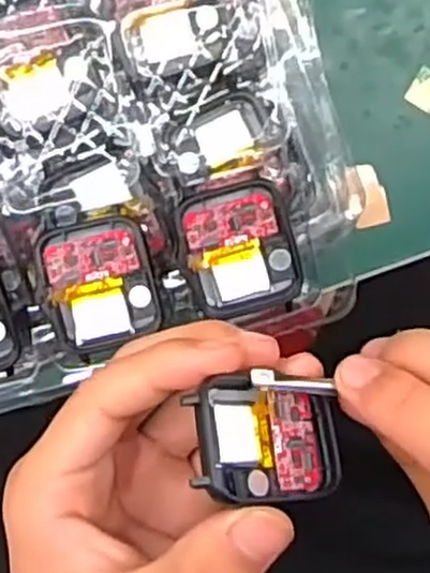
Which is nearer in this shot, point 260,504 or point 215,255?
point 260,504

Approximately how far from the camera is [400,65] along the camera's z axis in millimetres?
325

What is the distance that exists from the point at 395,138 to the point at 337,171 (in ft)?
0.228

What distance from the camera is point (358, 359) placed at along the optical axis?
8.75 inches

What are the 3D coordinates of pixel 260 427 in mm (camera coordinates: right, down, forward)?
(13, 41, 221)

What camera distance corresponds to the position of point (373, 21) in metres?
0.323

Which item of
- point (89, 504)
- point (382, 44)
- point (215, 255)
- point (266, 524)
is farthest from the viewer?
point (382, 44)

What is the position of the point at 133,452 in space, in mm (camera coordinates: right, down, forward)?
(-27, 56, 260)

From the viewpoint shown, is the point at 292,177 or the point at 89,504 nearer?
the point at 89,504

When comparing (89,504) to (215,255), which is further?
(215,255)

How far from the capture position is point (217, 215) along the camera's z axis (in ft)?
0.848

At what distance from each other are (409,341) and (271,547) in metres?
0.071

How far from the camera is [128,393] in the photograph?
0.727 feet

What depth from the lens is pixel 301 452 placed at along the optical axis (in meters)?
0.223

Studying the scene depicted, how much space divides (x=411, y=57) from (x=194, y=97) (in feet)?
0.380

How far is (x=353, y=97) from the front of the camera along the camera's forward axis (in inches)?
12.87

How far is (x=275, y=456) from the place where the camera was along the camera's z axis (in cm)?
21.9

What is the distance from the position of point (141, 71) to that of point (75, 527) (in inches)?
5.72

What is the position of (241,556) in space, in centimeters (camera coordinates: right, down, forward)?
(0.7, 7.2, 20.5)

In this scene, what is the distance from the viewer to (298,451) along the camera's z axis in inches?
8.77

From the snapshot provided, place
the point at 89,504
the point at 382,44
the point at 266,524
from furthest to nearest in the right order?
the point at 382,44 → the point at 89,504 → the point at 266,524

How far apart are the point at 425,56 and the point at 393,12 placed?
22 mm

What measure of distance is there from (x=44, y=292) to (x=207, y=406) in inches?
3.09
